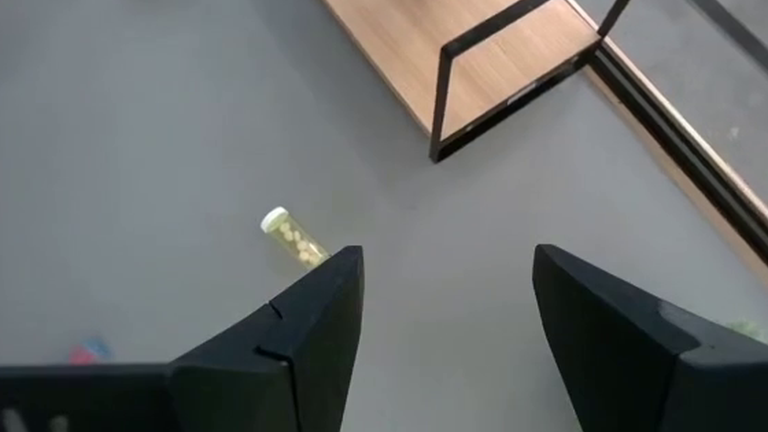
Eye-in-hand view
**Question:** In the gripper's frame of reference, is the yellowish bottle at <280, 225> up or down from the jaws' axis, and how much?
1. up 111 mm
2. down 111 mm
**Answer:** 2. down 111 mm

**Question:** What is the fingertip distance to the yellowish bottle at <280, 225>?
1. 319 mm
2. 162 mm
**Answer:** 1. 319 mm

